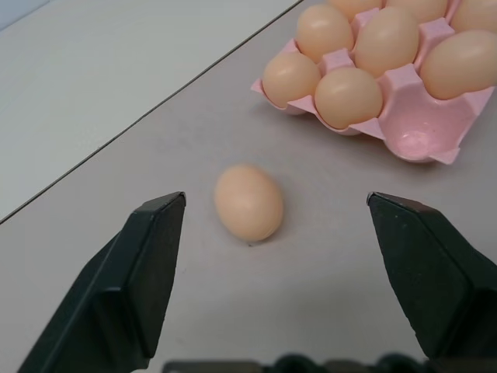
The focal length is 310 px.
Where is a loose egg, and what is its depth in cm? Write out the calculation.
Position in the image: (248, 201)
Endpoints: (221, 174), (276, 230)
Apparent span = √((276 − 221)² + (230 − 174)²) = 78 px
Real span ≈ 4.5 cm
Depth = focal length × real span / apparent span = 310 × 4.5 / 78 = 17.9 cm
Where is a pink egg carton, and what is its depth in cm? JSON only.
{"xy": [423, 129], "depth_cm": 18.5}
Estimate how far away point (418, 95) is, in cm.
18.4
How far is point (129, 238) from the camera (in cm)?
6.8
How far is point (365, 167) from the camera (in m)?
0.19
